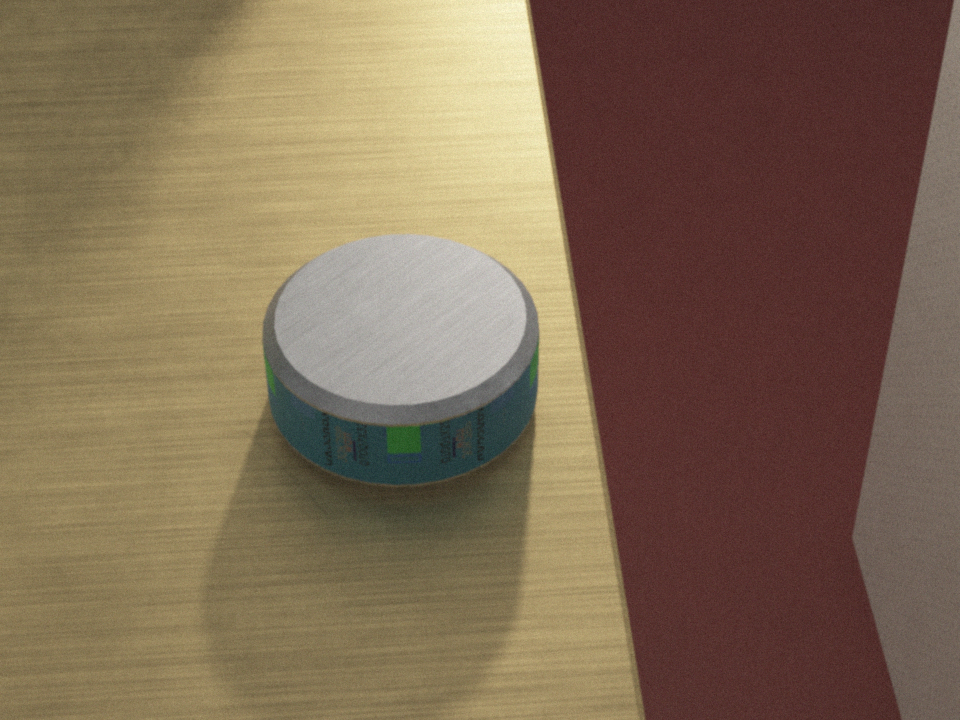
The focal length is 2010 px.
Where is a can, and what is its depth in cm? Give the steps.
Location: (401, 360)
Edge pixels: (264, 360), (538, 360)
Apparent size = 538 - 264 = 274 px
Real size ≈ 8.3 cm
Distance from the camera = focal length × real size / apparent size = 2010 × 8.3 / 274 = 60.9 cm
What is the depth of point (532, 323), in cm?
61.5
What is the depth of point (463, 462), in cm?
60.5
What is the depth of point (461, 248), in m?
0.638
